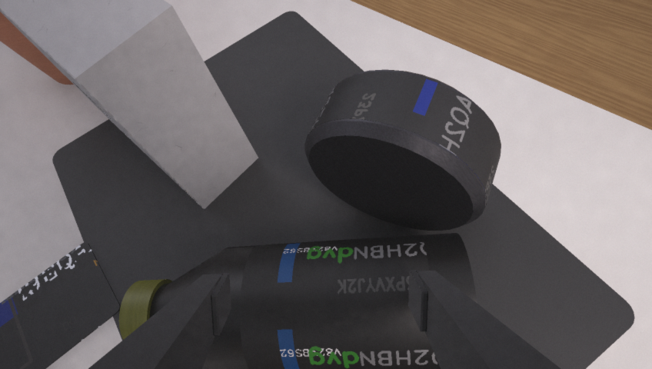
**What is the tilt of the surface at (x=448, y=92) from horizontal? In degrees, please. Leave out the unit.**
21

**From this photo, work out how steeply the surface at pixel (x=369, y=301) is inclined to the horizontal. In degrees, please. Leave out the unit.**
9

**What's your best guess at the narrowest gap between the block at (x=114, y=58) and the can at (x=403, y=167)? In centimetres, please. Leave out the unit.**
4.9

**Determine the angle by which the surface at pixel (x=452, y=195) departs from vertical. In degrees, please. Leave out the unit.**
0

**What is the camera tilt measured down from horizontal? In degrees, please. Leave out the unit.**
60

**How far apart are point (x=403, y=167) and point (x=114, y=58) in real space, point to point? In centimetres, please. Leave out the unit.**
11.9

